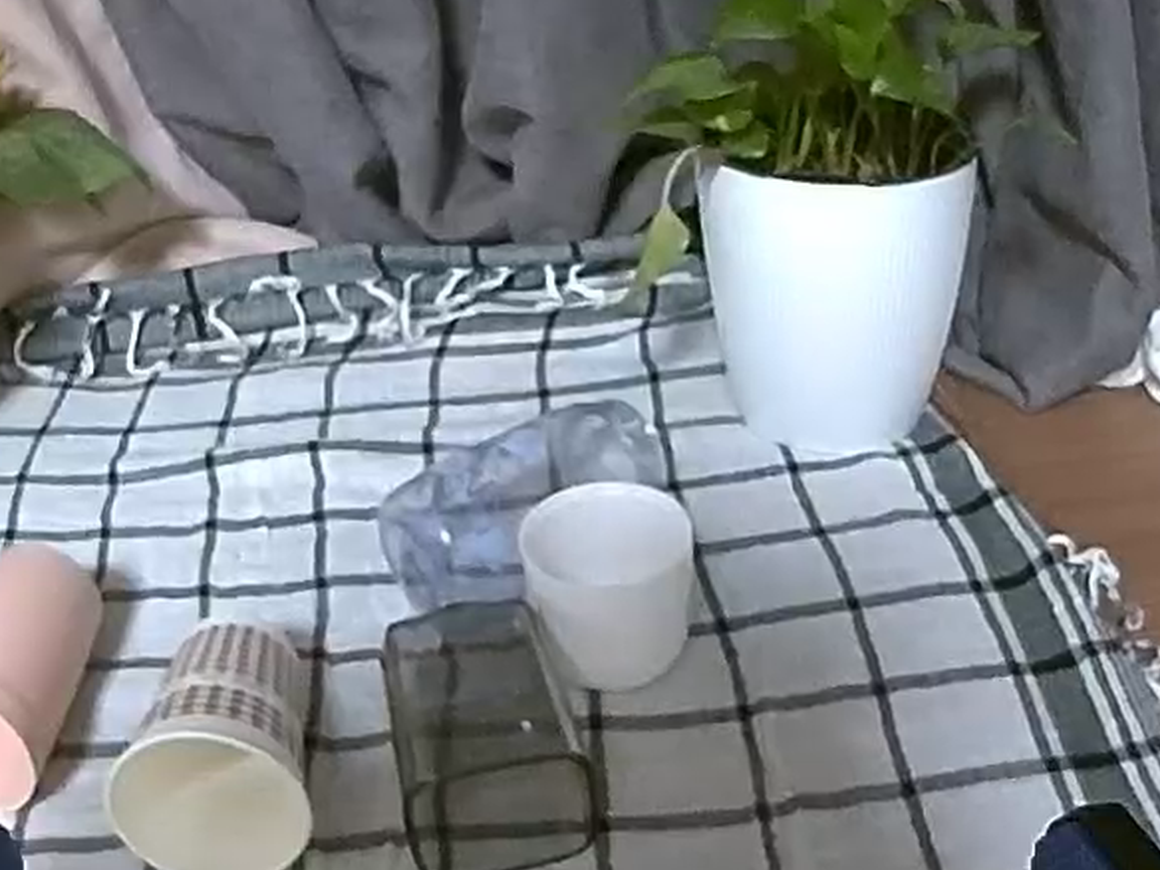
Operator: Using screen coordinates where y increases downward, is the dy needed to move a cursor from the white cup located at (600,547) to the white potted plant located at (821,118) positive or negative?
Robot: Negative
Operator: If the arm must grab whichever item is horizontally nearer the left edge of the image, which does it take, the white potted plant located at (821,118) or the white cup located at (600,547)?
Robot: The white cup
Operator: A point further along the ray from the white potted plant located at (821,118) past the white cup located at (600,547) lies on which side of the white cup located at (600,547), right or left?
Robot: Left
